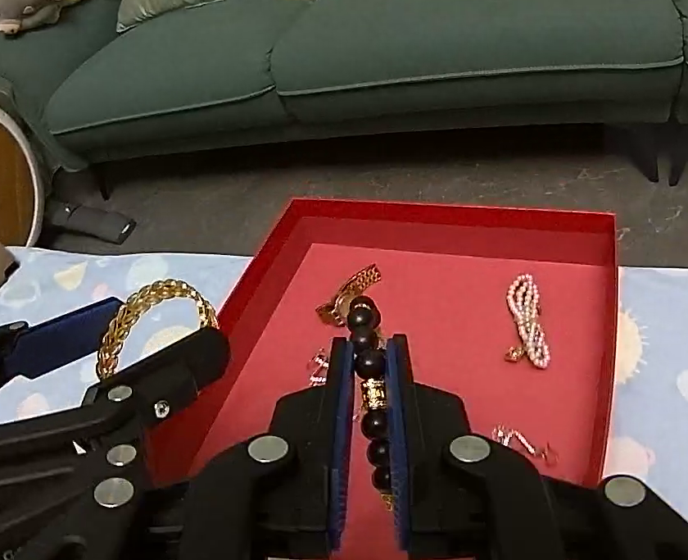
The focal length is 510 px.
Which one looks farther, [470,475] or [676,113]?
[676,113]

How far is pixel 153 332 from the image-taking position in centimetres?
40.1

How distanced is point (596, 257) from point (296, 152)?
1036 mm

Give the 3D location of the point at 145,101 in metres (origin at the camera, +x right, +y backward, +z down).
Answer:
(-0.426, -0.962, -0.367)

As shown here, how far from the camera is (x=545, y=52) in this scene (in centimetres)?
65.7

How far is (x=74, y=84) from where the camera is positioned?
106.9 cm

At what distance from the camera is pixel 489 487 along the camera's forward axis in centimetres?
7.0

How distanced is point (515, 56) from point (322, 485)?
2.453 ft

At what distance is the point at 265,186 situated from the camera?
1.201 metres

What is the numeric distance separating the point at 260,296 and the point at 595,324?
230mm

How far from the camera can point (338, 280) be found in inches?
15.04

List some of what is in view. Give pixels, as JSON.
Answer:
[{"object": "dark bead bracelet", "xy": [368, 344]}]

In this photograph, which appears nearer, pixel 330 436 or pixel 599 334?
pixel 330 436

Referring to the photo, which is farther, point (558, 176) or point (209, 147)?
point (209, 147)

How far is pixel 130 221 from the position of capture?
49.09 inches

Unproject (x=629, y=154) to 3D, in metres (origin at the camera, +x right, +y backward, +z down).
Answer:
(0.596, -0.908, -0.249)

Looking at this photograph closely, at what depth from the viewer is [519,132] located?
105.7 centimetres

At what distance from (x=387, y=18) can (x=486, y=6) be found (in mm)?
172
